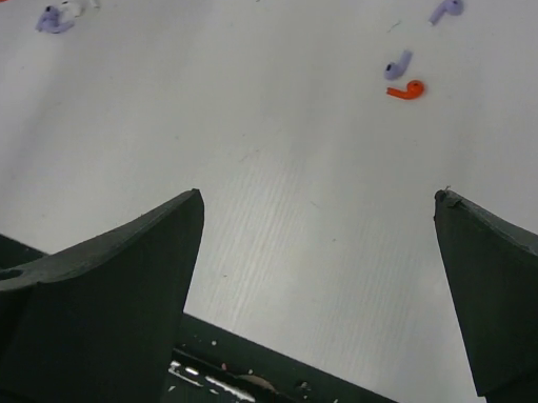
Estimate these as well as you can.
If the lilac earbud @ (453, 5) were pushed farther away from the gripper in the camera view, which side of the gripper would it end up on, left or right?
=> Right.
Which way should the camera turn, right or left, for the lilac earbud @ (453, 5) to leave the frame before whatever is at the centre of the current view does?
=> Left.
